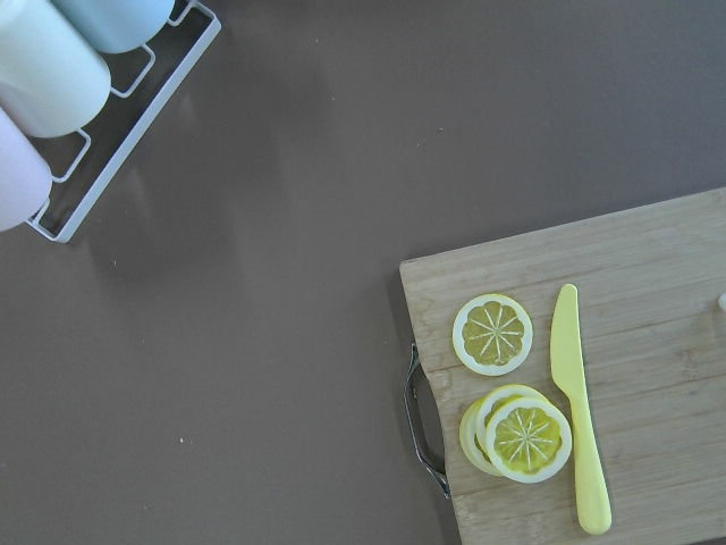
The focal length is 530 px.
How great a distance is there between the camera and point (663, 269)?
386 mm

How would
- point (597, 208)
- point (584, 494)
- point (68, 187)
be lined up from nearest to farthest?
1. point (584, 494)
2. point (597, 208)
3. point (68, 187)

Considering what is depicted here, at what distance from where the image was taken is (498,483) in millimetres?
379

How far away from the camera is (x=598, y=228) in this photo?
1.288 feet

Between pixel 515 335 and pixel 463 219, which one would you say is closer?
pixel 515 335

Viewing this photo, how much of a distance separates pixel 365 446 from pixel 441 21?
1.135 feet

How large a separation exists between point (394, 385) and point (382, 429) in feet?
0.113

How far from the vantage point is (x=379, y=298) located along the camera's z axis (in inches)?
16.28

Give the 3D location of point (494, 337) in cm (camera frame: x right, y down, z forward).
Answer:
(9.5, 4.5, 38.5)

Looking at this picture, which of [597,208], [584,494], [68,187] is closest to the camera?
[584,494]

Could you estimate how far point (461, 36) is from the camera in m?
0.429

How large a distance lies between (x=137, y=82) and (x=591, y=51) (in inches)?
14.56

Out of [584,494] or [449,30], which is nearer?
[584,494]

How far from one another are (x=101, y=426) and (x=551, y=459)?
34.4 cm

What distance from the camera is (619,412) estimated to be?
377mm

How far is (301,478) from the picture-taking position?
15.93 inches

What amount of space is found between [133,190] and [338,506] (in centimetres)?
30.4

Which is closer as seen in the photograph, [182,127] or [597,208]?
[597,208]

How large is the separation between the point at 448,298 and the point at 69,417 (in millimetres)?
317

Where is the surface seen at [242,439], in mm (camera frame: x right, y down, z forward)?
(-94, 128, 411)

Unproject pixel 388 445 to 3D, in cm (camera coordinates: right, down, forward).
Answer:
(1.9, 12.9, 40.2)

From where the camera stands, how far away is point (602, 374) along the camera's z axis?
1.251 ft

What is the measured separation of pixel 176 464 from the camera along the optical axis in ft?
1.356
